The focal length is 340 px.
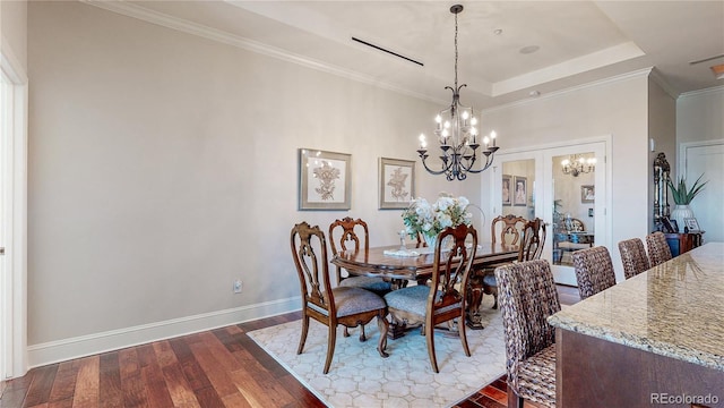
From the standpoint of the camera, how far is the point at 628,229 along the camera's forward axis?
4.28m

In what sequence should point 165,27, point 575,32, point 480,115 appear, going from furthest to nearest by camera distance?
point 480,115 > point 575,32 > point 165,27

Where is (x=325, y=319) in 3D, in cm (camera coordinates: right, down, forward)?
(-27, 83, 247)

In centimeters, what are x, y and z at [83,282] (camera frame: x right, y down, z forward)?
(-222, 62, 271)

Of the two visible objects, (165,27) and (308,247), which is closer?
(308,247)

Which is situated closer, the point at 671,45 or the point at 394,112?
the point at 671,45

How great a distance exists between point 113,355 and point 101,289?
0.53m

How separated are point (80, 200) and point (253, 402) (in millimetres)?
2093

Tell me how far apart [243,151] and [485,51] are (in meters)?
3.04

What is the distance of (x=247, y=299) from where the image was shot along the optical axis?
11.5ft

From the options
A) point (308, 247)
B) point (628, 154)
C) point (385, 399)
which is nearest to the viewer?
point (385, 399)

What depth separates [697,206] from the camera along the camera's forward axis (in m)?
4.96

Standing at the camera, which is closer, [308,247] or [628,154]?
[308,247]

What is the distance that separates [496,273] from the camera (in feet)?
4.53

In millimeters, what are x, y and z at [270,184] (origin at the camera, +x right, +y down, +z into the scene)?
(-985, -214, 3688)

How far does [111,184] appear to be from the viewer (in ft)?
9.23

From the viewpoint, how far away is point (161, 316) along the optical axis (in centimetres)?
304

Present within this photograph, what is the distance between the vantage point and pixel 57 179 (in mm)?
2607

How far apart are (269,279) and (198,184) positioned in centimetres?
123

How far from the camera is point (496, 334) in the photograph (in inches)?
122

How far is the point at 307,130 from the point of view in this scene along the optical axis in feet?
13.0

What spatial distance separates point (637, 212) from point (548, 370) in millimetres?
4029

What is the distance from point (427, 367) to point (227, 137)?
2.74m
